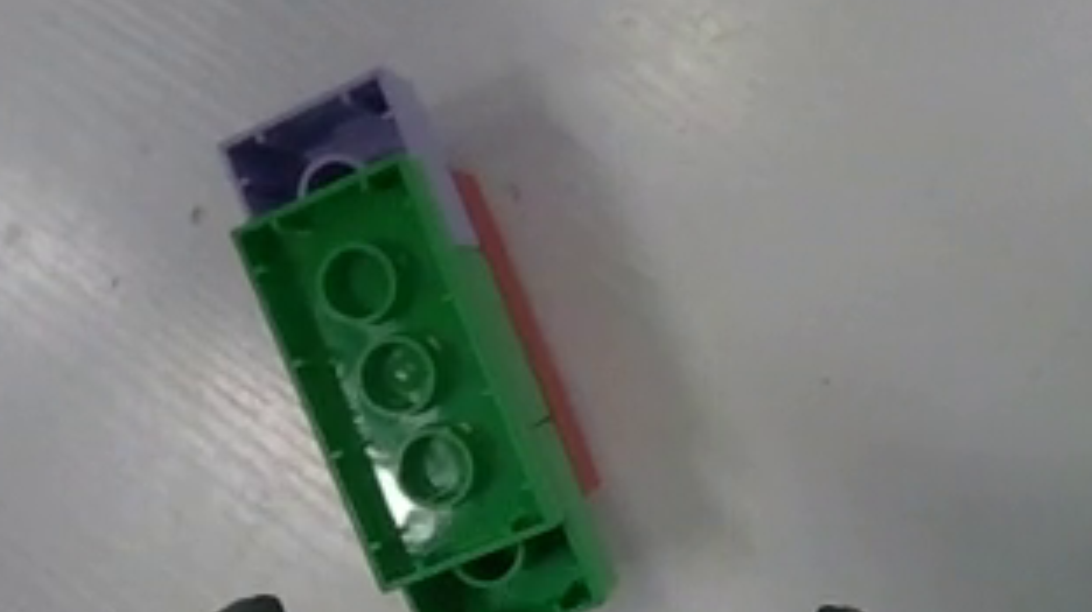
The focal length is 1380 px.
Sweeping your gaze down the frame from its upper edge, which would you notice first, the purple lego @ (365, 120) or the green brick @ (390, 319)? the purple lego
Is a small rightward camera yaw a good way to centre the purple lego @ (365, 120)? no
When handing tools across in bottom-to-top image order, which of the green brick @ (390, 319) or the purple lego @ (365, 120) passes over last? the purple lego
